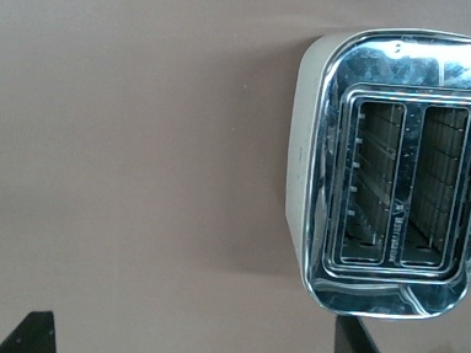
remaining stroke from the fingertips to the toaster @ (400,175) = 23.1 cm
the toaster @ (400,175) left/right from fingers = 15.3 cm to the right
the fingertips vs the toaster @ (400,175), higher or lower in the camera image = lower
